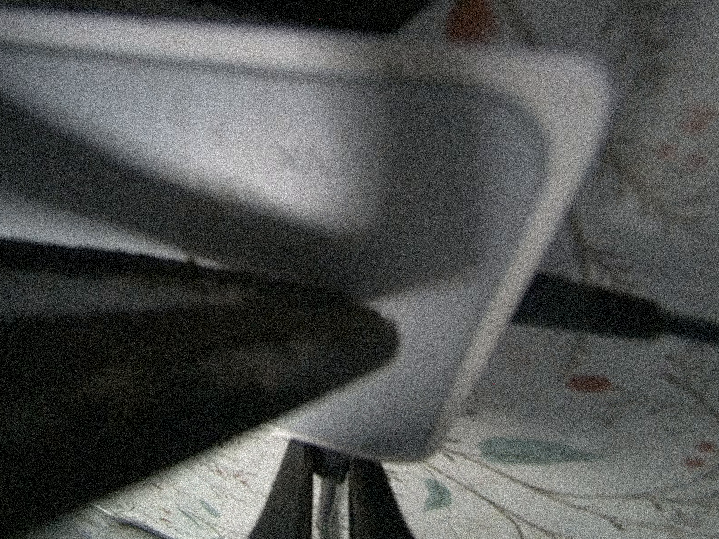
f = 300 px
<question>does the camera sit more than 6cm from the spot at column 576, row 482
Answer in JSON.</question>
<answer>{"answer": true}</answer>
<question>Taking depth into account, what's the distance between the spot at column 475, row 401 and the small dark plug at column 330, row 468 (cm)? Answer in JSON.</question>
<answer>{"answer_cm": 4.2}</answer>
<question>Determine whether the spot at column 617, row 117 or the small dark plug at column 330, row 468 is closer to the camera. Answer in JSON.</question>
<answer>{"answer": "spot at column 617, row 117"}</answer>
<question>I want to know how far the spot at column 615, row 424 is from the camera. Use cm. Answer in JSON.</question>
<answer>{"answer_cm": 8.1}</answer>
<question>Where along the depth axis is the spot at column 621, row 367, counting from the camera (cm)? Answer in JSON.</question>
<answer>{"answer_cm": 7.0}</answer>
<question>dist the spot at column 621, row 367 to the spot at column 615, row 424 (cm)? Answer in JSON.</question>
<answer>{"answer_cm": 2.0}</answer>
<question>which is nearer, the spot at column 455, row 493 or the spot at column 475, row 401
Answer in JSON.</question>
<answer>{"answer": "spot at column 475, row 401"}</answer>
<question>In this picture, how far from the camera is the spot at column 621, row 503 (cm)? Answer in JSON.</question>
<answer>{"answer_cm": 9.9}</answer>
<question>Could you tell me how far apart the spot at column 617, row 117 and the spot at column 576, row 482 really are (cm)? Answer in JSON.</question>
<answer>{"answer_cm": 9.8}</answer>
